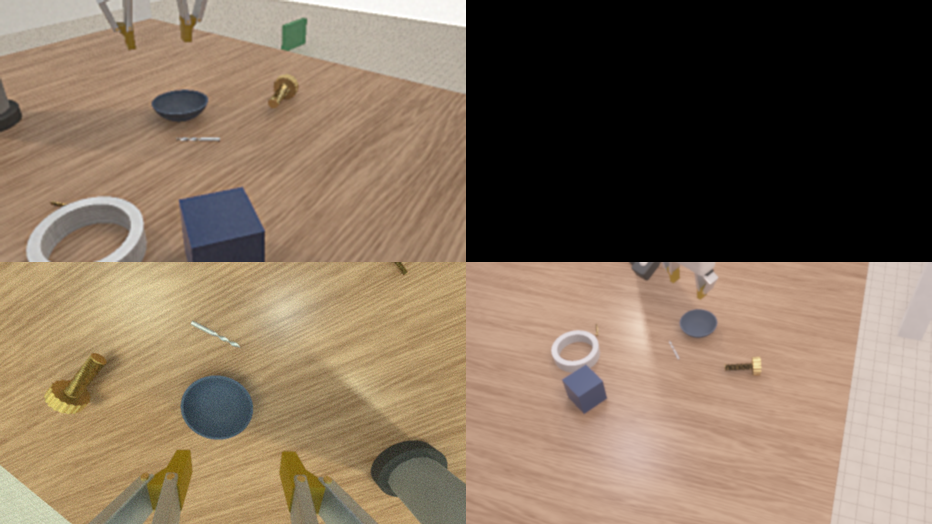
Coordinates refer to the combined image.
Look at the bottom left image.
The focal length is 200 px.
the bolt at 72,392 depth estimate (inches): 8.7
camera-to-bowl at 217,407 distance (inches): 9.9
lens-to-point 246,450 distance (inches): 11.1
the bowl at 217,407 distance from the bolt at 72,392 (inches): 6.3
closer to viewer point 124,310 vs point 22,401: point 124,310
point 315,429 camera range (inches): 10.5
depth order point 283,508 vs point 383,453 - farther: point 283,508
